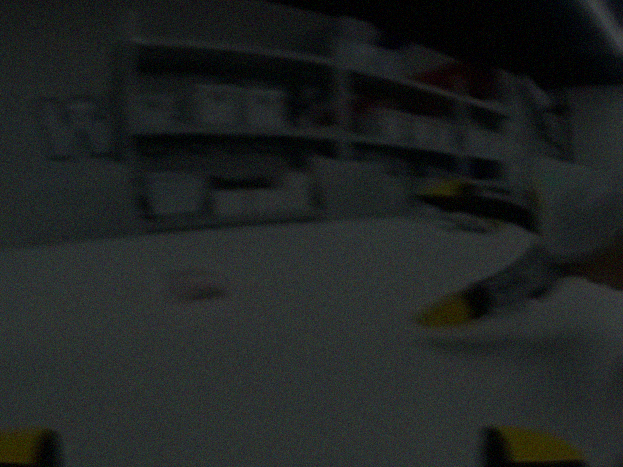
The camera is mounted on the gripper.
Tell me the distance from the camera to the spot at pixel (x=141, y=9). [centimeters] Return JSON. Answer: {"answer_cm": 251.7}
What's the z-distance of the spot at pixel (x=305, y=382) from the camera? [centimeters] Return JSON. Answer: {"answer_cm": 26.0}
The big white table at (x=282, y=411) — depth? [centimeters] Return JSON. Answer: {"answer_cm": 22.1}
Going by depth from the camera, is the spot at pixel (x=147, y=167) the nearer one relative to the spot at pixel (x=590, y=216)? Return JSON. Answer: {"answer": false}
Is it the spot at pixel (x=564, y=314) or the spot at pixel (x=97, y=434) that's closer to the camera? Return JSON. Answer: {"answer": "spot at pixel (x=97, y=434)"}
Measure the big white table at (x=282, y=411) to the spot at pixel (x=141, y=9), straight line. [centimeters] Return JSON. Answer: {"answer_cm": 322.9}
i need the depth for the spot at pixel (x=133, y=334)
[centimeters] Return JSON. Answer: {"answer_cm": 33.7}
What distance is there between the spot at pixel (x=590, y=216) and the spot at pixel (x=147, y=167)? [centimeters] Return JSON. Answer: {"answer_cm": 285.2}
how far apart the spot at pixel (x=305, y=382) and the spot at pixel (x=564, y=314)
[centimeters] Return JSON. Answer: {"answer_cm": 32.0}
